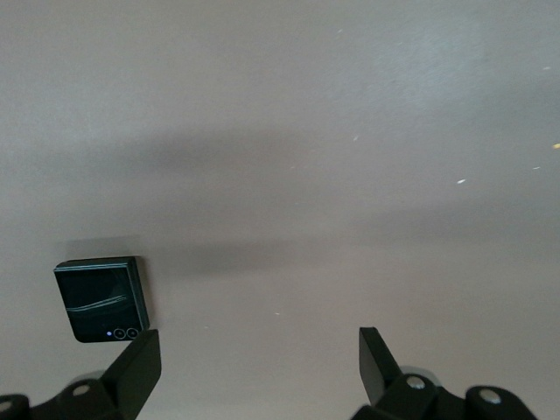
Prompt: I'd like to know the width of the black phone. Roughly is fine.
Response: 7 cm

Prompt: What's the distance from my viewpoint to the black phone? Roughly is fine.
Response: 31 cm

